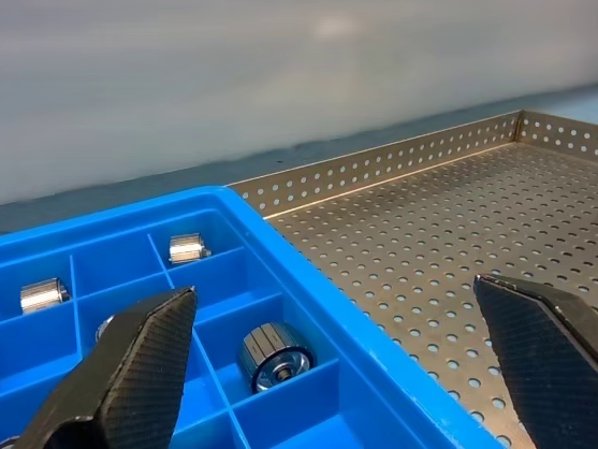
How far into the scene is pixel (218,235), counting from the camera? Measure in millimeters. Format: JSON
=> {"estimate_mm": 307}
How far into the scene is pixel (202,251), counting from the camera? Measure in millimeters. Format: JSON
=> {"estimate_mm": 285}
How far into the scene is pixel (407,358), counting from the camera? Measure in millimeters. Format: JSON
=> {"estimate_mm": 163}
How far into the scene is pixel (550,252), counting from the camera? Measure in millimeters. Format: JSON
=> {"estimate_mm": 357}
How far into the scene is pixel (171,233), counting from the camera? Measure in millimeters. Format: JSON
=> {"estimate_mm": 288}
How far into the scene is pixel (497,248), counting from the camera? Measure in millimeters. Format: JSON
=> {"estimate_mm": 366}
